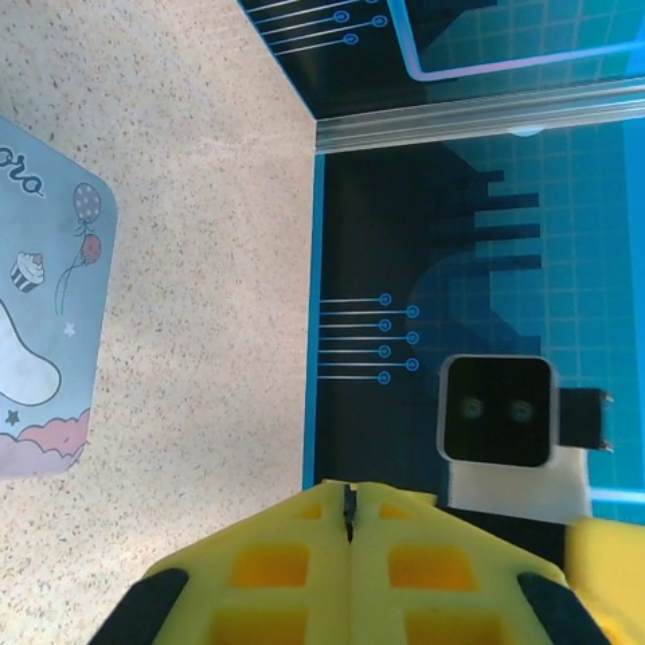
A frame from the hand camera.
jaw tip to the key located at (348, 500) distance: 1.3 cm
